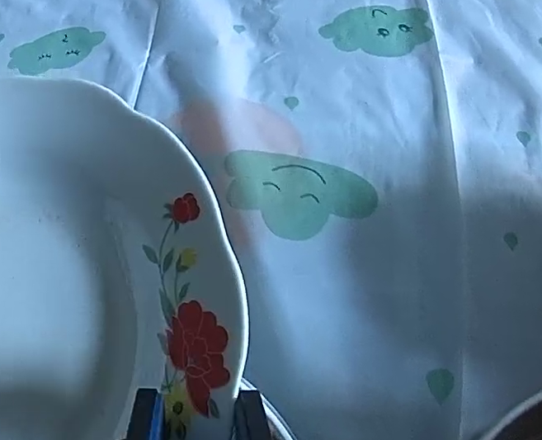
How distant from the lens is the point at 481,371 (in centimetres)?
18.8

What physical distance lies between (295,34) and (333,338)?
173 mm

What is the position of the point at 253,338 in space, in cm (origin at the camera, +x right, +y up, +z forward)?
(-0.7, -4.8, 20.1)

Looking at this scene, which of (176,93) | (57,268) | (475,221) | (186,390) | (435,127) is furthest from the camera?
(176,93)

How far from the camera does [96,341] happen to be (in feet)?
0.479

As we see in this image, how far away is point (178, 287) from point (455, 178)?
0.152 meters

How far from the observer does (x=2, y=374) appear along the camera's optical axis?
0.142 meters

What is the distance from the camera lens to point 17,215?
0.524 ft

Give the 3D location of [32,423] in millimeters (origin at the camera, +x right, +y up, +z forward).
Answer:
(-74, -64, 138)

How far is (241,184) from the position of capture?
231mm

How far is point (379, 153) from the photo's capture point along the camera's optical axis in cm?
23.7

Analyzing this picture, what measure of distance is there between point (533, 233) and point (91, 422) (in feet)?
0.654

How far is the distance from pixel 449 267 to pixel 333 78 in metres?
0.115

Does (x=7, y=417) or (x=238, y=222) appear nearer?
(x=7, y=417)

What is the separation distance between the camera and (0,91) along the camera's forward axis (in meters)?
0.155

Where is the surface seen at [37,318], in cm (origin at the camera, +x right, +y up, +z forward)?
(-7.5, -3.1, 14.8)

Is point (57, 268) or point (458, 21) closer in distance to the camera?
point (57, 268)

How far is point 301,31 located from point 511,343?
0.645ft

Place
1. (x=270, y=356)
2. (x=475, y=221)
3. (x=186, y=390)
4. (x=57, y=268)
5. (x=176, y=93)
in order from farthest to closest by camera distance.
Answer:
(x=176, y=93)
(x=475, y=221)
(x=270, y=356)
(x=57, y=268)
(x=186, y=390)

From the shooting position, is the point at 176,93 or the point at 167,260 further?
the point at 176,93

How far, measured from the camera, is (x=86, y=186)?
0.510ft

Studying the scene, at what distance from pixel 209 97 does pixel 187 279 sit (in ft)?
0.496

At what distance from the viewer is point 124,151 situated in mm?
148
